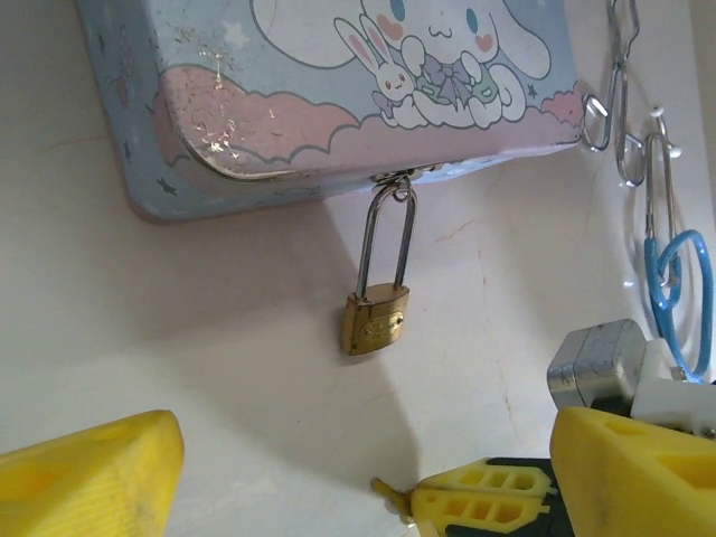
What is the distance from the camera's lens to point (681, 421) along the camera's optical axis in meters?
0.121

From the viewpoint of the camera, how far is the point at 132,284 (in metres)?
0.147

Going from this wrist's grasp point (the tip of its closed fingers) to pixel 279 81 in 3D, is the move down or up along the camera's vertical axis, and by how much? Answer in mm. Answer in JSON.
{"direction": "up", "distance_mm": 78}

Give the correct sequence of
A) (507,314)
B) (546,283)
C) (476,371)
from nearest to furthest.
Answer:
1. (476,371)
2. (507,314)
3. (546,283)

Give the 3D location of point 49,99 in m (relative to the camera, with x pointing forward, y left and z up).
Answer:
(0.137, 0.097, 0.053)

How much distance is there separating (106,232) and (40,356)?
42 mm

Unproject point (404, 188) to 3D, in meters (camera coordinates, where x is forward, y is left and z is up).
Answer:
(0.165, -0.017, 0.030)

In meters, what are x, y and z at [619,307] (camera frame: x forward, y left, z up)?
(0.358, -0.214, -0.032)

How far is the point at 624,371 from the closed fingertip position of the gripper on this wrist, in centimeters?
8.2

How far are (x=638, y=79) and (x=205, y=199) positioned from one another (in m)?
0.457

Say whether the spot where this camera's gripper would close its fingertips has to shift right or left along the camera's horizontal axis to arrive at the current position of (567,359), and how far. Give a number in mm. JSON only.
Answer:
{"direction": "right", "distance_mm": 66}

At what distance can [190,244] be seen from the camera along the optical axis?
159 mm

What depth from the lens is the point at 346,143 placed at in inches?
4.43

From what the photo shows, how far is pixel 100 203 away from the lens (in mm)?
143

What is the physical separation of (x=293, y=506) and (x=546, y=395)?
18.6 cm

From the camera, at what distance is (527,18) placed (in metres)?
0.168

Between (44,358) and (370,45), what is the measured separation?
0.435 ft

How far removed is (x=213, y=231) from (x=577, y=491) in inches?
5.45

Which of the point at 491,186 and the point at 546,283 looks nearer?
the point at 491,186

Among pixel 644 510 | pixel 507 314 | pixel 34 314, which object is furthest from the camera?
pixel 507 314

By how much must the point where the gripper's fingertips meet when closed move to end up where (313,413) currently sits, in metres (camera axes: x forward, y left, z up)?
(0.090, 0.020, -0.026)

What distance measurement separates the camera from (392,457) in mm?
206

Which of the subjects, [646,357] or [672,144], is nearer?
[646,357]

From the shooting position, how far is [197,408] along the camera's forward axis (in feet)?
0.513

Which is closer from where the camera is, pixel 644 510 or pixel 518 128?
pixel 644 510

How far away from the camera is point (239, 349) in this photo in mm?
167
